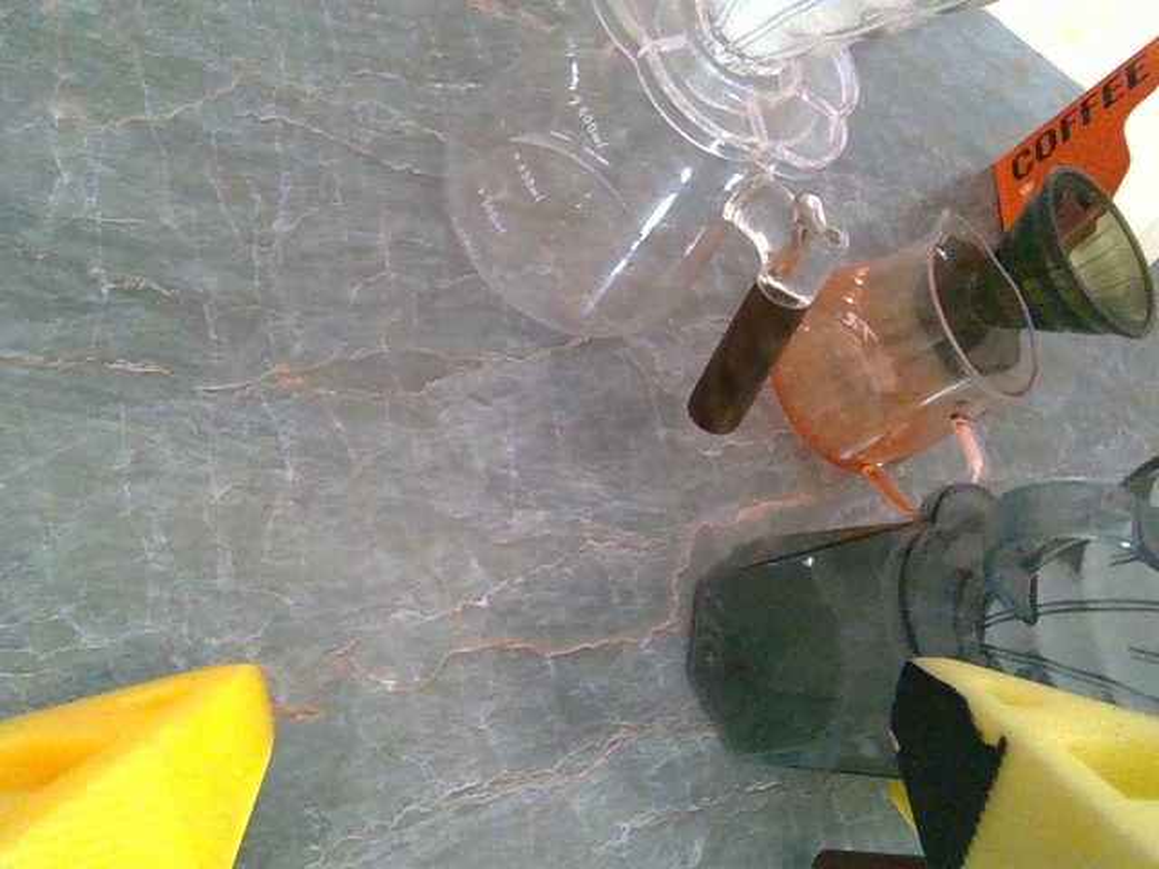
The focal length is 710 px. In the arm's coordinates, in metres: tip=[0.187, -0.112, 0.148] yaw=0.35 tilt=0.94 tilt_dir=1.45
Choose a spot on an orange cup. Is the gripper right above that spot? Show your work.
Orange cup: pixel (897, 353)
Spot straight below the gripper: (330, 697)
Error right in the picture ~ 0.202 m
Error up in the picture ~ 0.135 m
Picture right, in the arm's axes = (cos(yaw), sin(yaw)) = (cos(0.35), sin(0.35)) = (0.939, 0.343)
Picture up, in the arm's axes = (-sin(yaw), cos(yaw)) = (-0.343, 0.939)
Move = error right * picture right + error up * picture up = 0.202 * (0.939, 0.343) + 0.135 * (-0.343, 0.939) = (0.143, 0.196) m
Goal = tip + move = (0.187, -0.112) + (0.143, 0.196) = (0.330, 0.084) m
Distance to move = sqrt(0.143**2 + 0.196**2) = 0.243 m
Lined up (within 0.02 m)? 0.243 >= 0.02, so no
